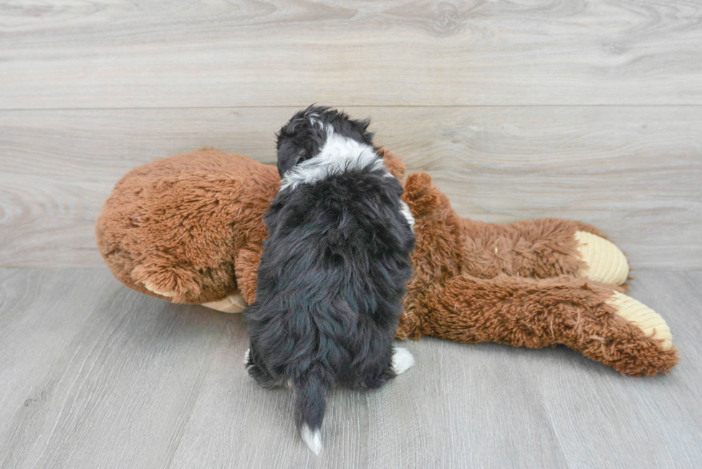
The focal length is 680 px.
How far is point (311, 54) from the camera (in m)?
0.748
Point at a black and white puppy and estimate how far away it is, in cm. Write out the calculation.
Position in the image: (331, 267)
Edge pixels: (316, 453), (339, 112)
Span in pixels = √((339 - 316)² + (453 - 112)²) = 342 px
Actual span ≈ 30.8 cm
Distance from the camera = focal length × actual span / span in pixels = 680 × 30.8 / 342 = 61.2 cm
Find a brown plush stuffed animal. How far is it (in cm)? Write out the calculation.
Position in the image: (449, 260)
Edge pixels: (105, 209), (664, 321)
Span in pixels = √((664 - 105)² + (321 - 209)²) = 570 px
Actual span ≈ 58.3 cm
Distance from the camera = focal length × actual span / span in pixels = 680 × 58.3 / 570 = 69.6 cm
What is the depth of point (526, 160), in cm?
79.2
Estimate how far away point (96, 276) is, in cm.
87.1
